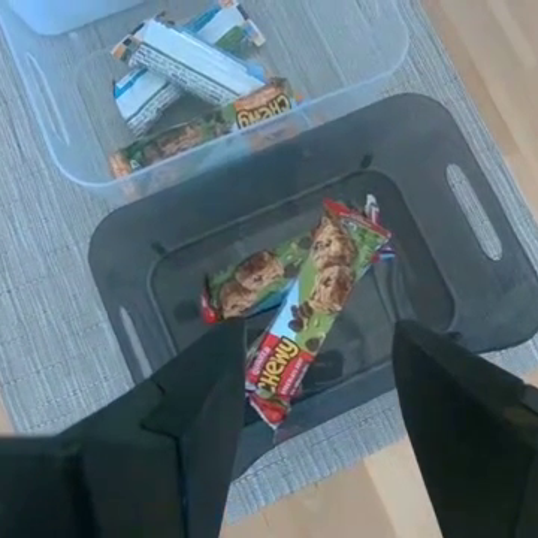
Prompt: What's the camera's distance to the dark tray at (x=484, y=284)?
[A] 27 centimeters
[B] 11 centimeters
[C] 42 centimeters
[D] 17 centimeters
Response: A

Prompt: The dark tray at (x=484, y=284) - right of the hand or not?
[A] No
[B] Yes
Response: B

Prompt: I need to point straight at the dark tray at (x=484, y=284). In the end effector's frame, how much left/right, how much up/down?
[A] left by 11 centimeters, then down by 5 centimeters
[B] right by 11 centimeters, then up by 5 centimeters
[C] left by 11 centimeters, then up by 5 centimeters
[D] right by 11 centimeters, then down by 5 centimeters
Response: D

